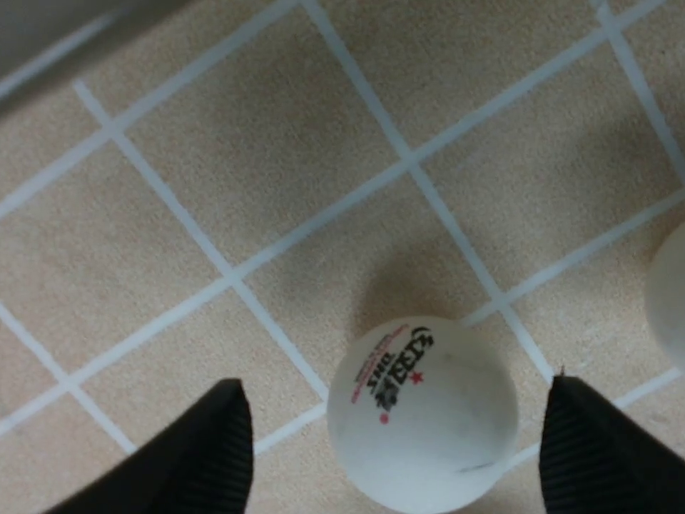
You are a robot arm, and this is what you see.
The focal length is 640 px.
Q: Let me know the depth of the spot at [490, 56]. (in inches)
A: 5.1 in.
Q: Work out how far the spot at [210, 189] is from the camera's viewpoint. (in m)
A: Somewhere near 0.141 m.
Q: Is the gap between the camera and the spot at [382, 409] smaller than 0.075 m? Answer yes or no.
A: No.
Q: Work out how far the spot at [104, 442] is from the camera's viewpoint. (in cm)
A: Roughly 16.1 cm from the viewpoint.
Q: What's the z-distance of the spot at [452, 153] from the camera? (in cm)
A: 13.6 cm.
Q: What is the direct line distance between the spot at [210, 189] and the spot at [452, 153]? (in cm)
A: I get 5.2 cm.
